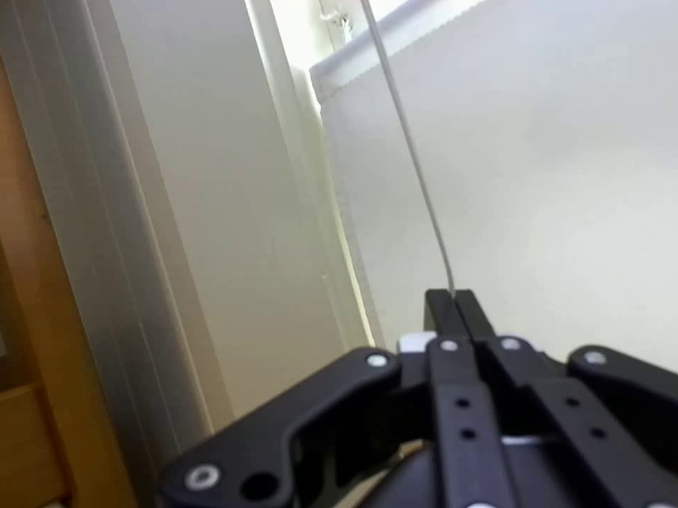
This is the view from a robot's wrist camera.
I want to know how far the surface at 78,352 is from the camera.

The estimated depth of the surface at 78,352 from the camera is 17.2 inches.

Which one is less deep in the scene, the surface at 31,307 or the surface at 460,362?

Between the surface at 31,307 and the surface at 460,362, the one closer to the camera is the surface at 460,362.

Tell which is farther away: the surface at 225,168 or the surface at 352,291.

Of the surface at 225,168 and the surface at 352,291, the one farther from the camera is the surface at 225,168.

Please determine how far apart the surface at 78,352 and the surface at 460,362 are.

The straight-line distance between the surface at 78,352 and the surface at 460,362 is 15.9 inches.

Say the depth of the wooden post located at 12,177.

The scene depth at the wooden post located at 12,177 is 16.7 inches.

